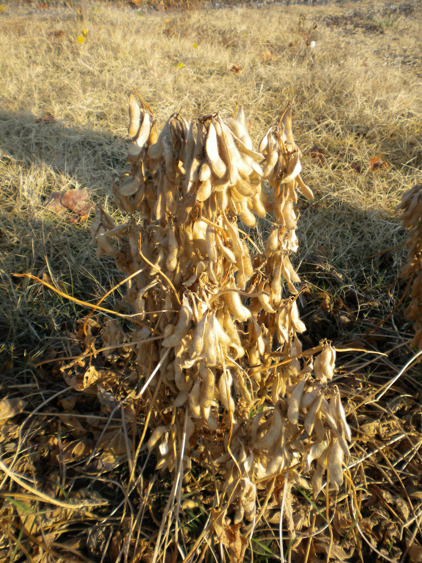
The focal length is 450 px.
(1) Say how far the fuzzy pod at <214, 152> is from the spot at <245, 451>.
(A) 0.187 metres
(B) 0.329 metres
(C) 0.106 metres
Solution: (B) 0.329 metres
(2) Give an estimate of the distance between the spot at <285, 428> and the spot at <137, 235>.
(A) 0.271 metres
(B) 0.587 metres
(C) 0.125 metres
(D) 1.271 metres
Solution: (A) 0.271 metres
(3) Would you say the fuzzy pod at <214, 152> or the spot at <137, 235> is farther from the camera?
(A) the spot at <137, 235>
(B) the fuzzy pod at <214, 152>
Solution: (A) the spot at <137, 235>
(4) Range to the spot at <245, 451>?
(A) 0.799 metres
(B) 0.335 metres
(C) 0.518 metres
(D) 1.233 metres
Solution: (C) 0.518 metres
